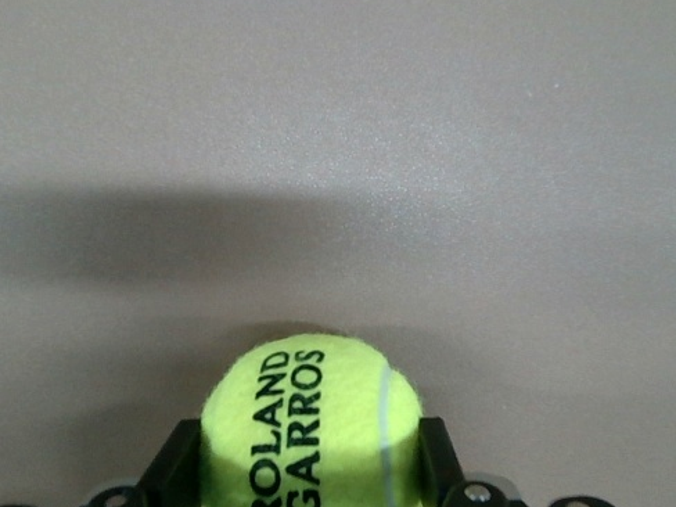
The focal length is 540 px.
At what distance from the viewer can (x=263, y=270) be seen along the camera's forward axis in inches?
7.03

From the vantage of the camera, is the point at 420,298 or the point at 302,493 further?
the point at 420,298

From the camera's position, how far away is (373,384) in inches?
5.50

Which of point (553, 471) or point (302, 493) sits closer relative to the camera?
point (302, 493)

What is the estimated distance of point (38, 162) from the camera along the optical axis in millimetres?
169

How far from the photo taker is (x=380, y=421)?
0.436ft

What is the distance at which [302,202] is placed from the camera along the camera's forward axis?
0.584ft

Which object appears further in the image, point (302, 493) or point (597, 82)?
point (597, 82)

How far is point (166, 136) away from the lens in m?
0.172

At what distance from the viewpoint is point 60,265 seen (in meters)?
0.172

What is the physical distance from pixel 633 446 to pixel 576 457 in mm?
23

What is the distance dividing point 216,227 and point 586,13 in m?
0.146

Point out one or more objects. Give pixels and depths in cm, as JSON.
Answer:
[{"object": "ball", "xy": [310, 450], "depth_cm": 12.7}]

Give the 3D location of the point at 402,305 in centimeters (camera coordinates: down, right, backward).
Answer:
(1.8, 2.2, -18.4)

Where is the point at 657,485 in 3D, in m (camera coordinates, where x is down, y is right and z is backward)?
(0.087, 0.120, -0.198)

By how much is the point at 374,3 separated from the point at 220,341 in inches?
4.83

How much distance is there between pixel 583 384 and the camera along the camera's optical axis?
7.58 inches
